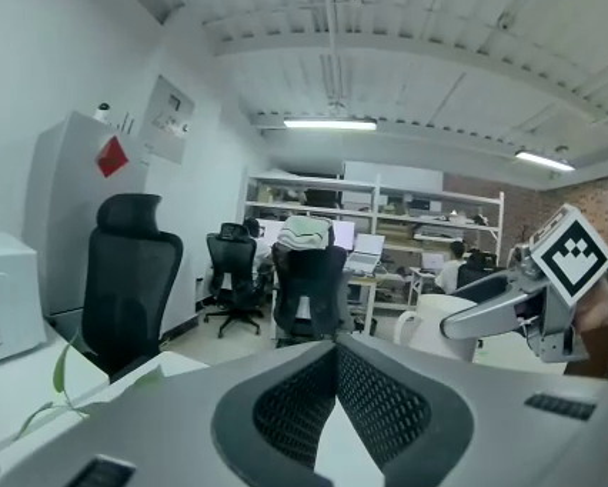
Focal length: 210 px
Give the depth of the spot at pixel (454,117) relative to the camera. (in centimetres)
About 224 cm.
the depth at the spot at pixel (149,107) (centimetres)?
About 123 cm.
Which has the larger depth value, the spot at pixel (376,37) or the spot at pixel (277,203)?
The spot at pixel (277,203).
